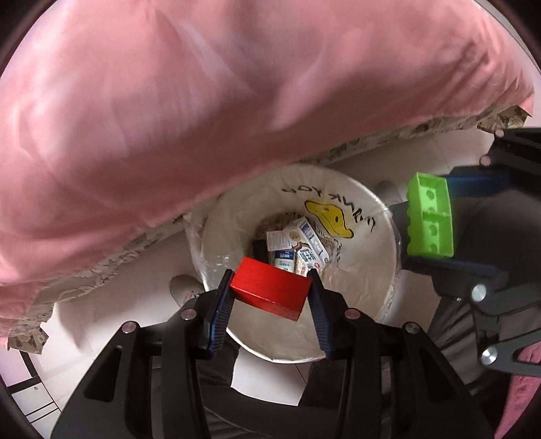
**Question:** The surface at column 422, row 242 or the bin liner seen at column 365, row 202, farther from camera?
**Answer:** The bin liner seen at column 365, row 202

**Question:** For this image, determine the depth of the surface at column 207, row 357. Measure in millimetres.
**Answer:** Approximately 62 mm

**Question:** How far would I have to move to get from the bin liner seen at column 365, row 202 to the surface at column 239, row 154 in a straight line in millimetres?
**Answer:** Approximately 209 mm

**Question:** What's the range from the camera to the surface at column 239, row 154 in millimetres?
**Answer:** Approximately 103 mm

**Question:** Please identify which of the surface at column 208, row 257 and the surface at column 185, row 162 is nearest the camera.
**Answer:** The surface at column 185, row 162

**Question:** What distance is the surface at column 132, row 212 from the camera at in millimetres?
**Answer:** Approximately 99 mm

